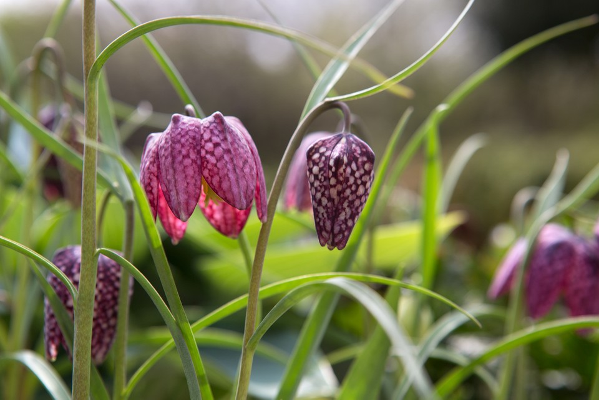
Query: What depth would a depth sensor at the camera report for the flower petal seen at column 339, row 185 (centimetres)?
Result: 28.8 cm
Query: Report the point-to-point distance between the flower petal seen at column 339, row 185 and the flower bell seen at column 203, row 174. I need it in centimetres.
Result: 4.1 cm
Query: How far is the spot at pixel column 338, row 230 to the spot at pixel column 179, row 156 (centimetres)?
Result: 5.3 cm
Query: Tell me the distance from the viewpoint to the spot at pixel column 338, row 230. I need it in centimetres.
Result: 28.9 cm
Query: What distance separates the flower bell seen at column 203, row 174 from the camera (centimetres)?
Result: 28.6 cm
